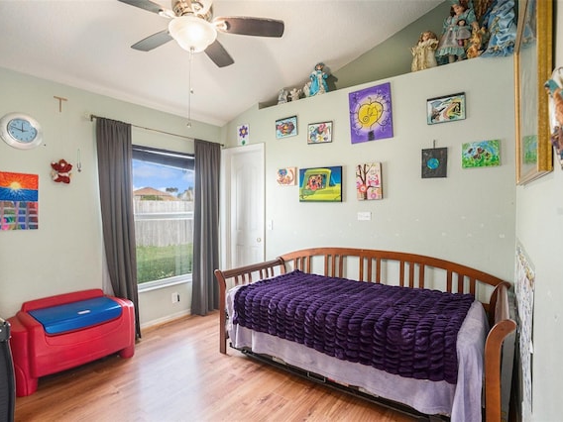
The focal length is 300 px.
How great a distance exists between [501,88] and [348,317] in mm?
1989

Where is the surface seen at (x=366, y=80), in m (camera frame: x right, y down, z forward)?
(0.85, -1.31, 3.07)

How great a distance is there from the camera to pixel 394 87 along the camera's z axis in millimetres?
2739

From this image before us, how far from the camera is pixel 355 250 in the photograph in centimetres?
297

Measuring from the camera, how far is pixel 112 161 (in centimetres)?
287

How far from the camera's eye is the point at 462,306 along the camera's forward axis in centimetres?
207

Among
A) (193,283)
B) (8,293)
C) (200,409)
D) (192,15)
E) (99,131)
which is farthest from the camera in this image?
(193,283)

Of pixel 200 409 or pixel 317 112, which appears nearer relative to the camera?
pixel 200 409

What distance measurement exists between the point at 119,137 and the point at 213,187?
1.23m

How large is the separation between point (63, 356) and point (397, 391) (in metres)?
2.33

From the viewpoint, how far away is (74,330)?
2.28 m

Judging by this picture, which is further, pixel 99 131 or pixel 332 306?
pixel 99 131

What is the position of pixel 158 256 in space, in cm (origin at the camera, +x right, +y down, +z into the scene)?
(-142, 52, 348)

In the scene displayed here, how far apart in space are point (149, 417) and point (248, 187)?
2601 mm

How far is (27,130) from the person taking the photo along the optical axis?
2431mm

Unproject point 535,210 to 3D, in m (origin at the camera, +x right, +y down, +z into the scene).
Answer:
(0.96, 0.00, 1.17)

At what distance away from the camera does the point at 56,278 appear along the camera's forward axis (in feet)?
8.54

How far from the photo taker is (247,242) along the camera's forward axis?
3.93 metres

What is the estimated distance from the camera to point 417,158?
264 centimetres

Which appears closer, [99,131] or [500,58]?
[500,58]

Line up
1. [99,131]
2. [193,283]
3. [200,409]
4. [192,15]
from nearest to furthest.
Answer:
[192,15]
[200,409]
[99,131]
[193,283]

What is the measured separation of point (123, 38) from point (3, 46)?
81cm

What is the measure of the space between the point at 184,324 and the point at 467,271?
9.33ft
